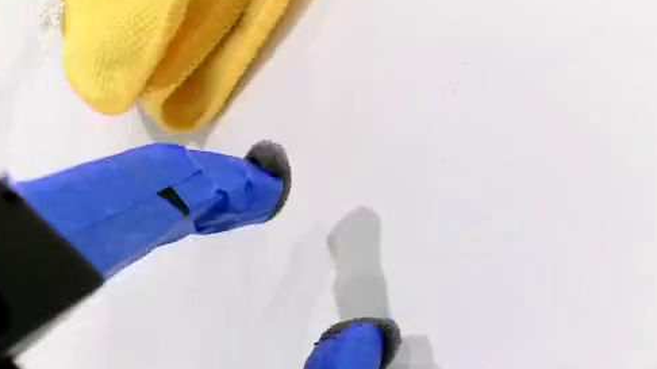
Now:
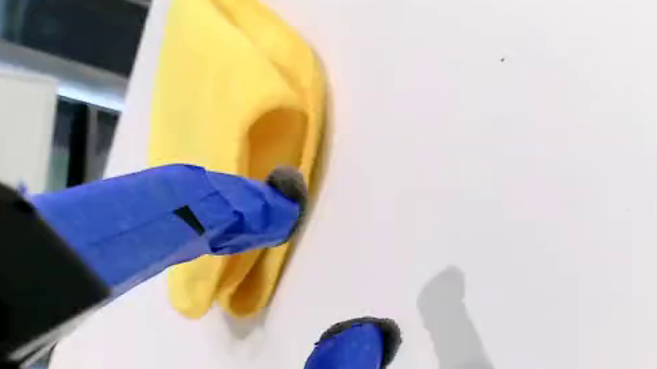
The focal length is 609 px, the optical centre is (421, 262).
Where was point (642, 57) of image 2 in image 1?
out of view
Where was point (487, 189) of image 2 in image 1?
[632, 136]
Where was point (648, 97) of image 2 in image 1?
out of view
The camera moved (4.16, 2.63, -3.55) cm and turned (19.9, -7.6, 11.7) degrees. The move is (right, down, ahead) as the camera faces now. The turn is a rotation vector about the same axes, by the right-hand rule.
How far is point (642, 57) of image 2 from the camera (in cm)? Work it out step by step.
In image 1: out of view, so can't triangulate
Depth ~ 13.1 cm
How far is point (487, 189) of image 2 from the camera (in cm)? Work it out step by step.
In image 1: (632, 136)
Lens distortion: small
Corrected for the turn = (632, 136) rotated by (-19.9, 7.6, -11.7) degrees = (712, 298)
Shift in x = 712 - 487 = 225 px
Pixels from centre = 712 - 421 = 291 px
Depth = (focal length * move right - pixels from centre * move ahead) / shift = (609 * 4.16 - 291 * (-3.55)) / 225 = (2533.44 - (-1033.05)) / 225 = 3566.49 / 225 = 15.9 cm
